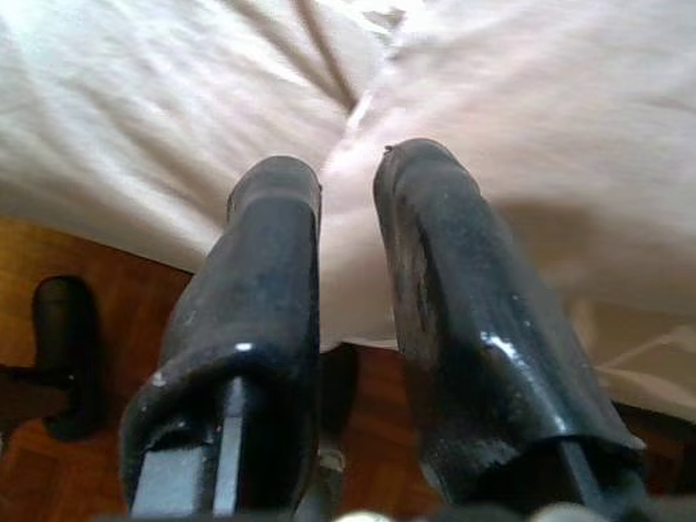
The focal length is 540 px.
Operator: Which lies at the greater depth: pixel (592, 137) or pixel (28, 312)?
Robot: pixel (28, 312)
Operator: Report the depth value at pixel (354, 47). (in cm)
Robot: 23.6
Operator: the depth at pixel (458, 99), in cm?
Robot: 15.4
Operator: How much larger is the depth of pixel (146, 103) than that of pixel (644, 180), in cm?
Robot: 11.1
Operator: I need to know if pixel (473, 218) is closer than 20 cm to the camera. (yes/no)
Robot: Yes
